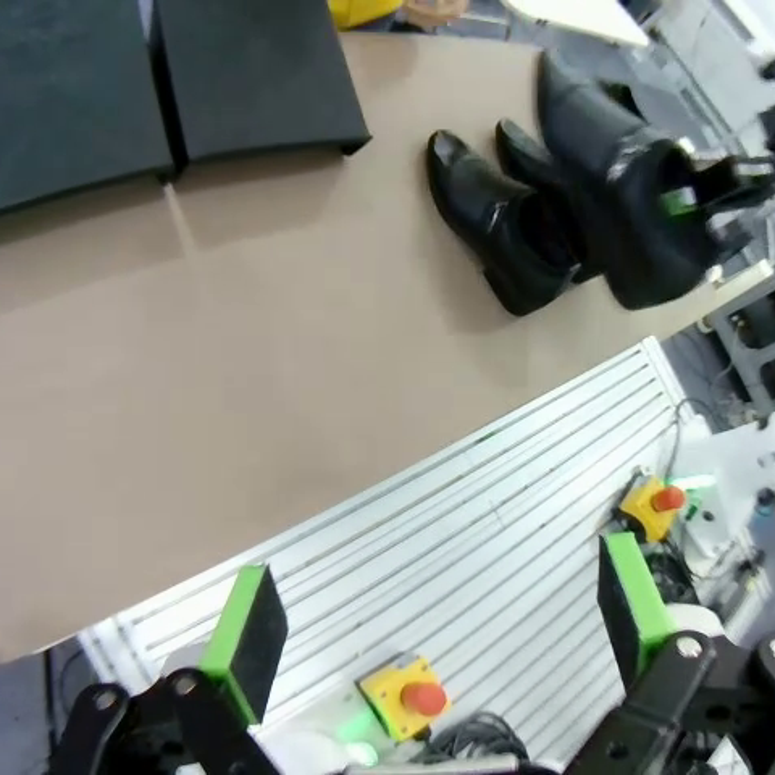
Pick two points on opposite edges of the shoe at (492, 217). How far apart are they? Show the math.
Physical size ≈ 10.3 cm
Opposite edges: (462, 238), (532, 190)
Size in the image = √((532 - 462)² + (238 - 190)²) = 85 px
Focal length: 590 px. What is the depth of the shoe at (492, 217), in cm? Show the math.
Distance from the camera = focal length × physical size / size in the image = 590 × 10.3 / 85 = 71.5 cm
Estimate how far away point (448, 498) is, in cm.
75.1
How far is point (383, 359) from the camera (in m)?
0.603
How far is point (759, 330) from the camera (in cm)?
249.2
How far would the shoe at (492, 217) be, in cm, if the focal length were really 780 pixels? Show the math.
Distance from the camera = focal length × physical size / size in the image = 780 × 10.3 / 85 = 94.5 cm
